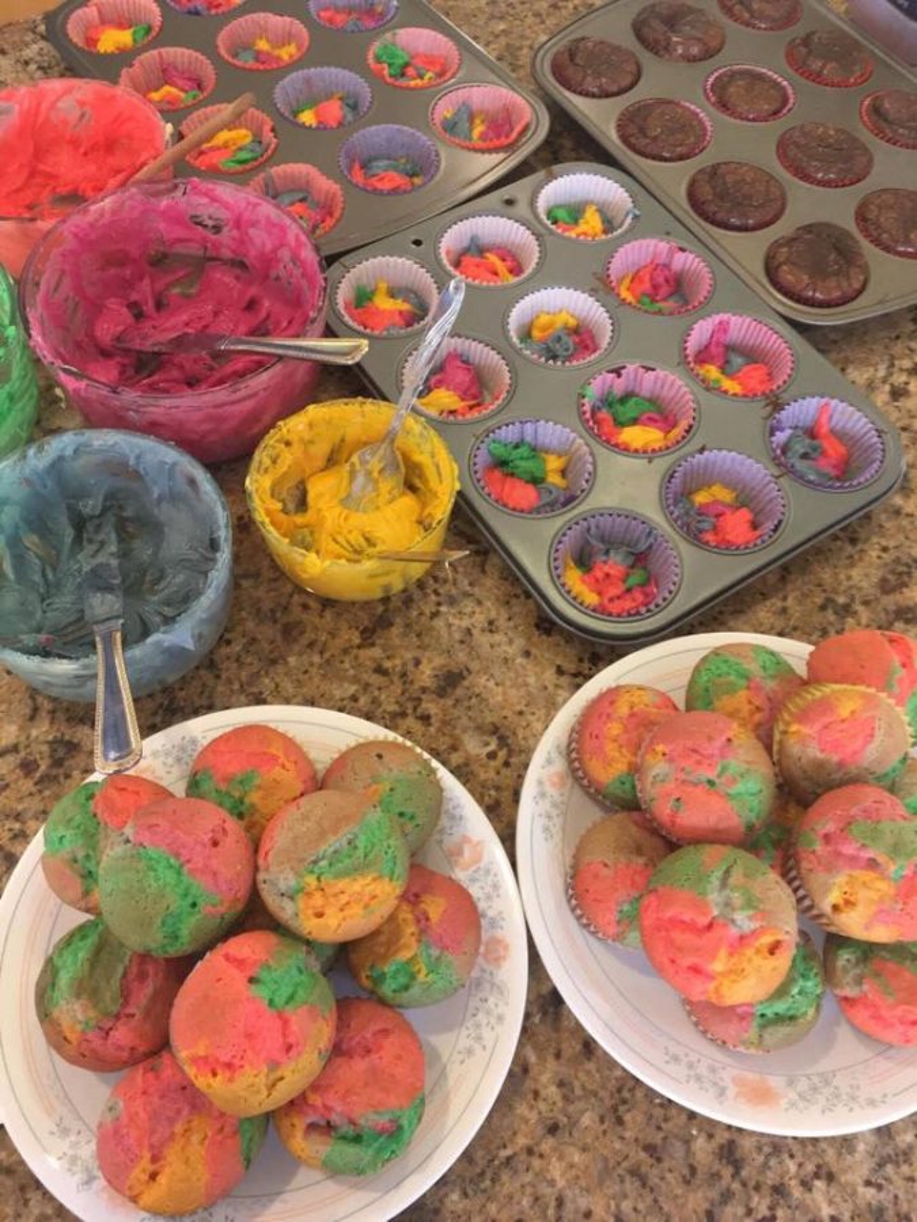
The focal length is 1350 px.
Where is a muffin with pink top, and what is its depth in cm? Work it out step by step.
Pixel: (705, 780)
Opposite edges: (648, 735), (762, 826)
Apparent size = sqrt((762 - 648)^2 + (826 - 735)^2) = 146 px
True size ≈ 6.1 cm
Depth = focal length * true size / apparent size = 1350 * 6.1 / 146 = 56.4 cm
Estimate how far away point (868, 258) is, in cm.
85.0
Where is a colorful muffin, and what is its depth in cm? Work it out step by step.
Pixel: (253, 1023)
Opposite edges: (228, 1112), (279, 934)
Apparent size = sqrt((279 - 228)^2 + (1112 - 934)^2) = 185 px
True size ≈ 7.0 cm
Depth = focal length * true size / apparent size = 1350 * 7.0 / 185 = 51.1 cm
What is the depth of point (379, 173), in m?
0.894
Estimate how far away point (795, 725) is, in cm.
58.1
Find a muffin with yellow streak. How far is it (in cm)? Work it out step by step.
Pixel: (333, 865)
Opposite edges: (285, 926), (379, 804)
Apparent size = sqrt((379 - 285)^2 + (926 - 804)^2) = 154 px
True size ≈ 6.1 cm
Depth = focal length * true size / apparent size = 1350 * 6.1 / 154 = 53.5 cm
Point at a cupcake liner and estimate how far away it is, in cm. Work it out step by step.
Pixel: (618, 537)
Opposite edges: (559, 534), (678, 580)
Apparent size = sqrt((678 - 559)^2 + (580 - 534)^2) = 128 px
True size ≈ 7.0 cm
Depth = focal length * true size / apparent size = 1350 * 7.0 / 128 = 73.8 cm
